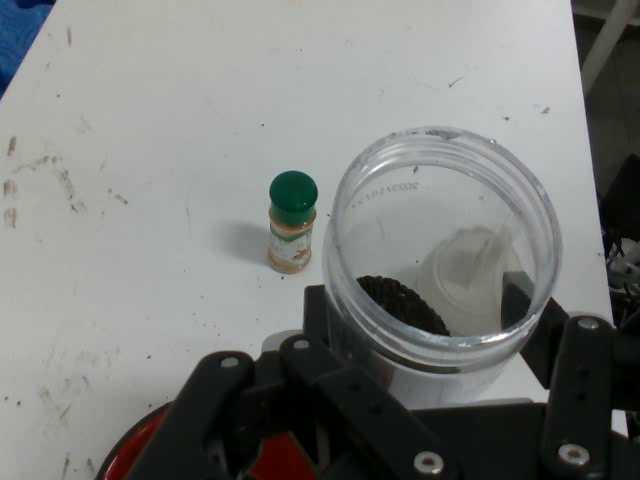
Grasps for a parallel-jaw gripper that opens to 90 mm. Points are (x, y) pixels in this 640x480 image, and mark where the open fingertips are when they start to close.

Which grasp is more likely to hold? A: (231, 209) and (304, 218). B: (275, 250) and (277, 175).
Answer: B

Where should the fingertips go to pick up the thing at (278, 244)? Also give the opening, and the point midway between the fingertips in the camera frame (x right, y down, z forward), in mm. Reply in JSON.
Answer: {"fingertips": [[256, 209], [328, 215]], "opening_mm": 57, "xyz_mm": [-22, -21, 474]}

